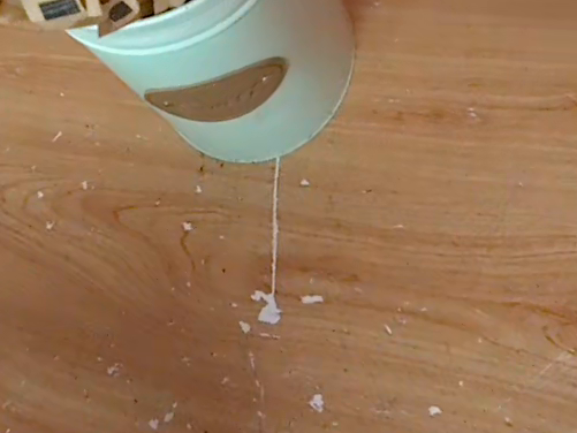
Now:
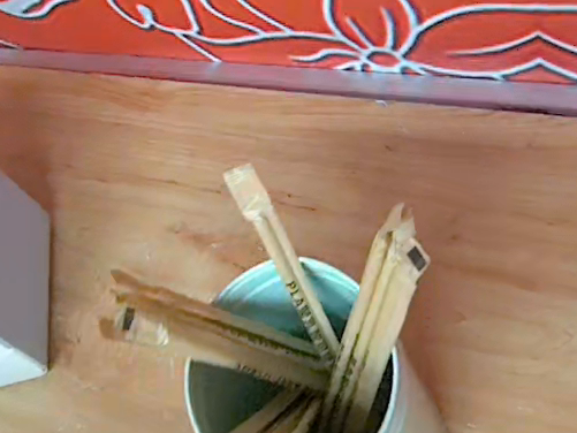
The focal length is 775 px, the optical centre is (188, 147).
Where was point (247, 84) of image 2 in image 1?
out of view
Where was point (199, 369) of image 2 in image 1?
out of view
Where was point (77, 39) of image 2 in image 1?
out of view
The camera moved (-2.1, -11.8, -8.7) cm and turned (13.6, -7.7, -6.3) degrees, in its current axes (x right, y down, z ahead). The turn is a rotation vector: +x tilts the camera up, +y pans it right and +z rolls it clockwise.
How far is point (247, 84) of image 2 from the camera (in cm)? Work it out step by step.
Same point in image 1: out of view, so can't triangulate
Depth by eye: about 69.4 cm
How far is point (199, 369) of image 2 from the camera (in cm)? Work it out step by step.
Same point in image 1: out of view, so can't triangulate
Depth by eye: about 39.4 cm
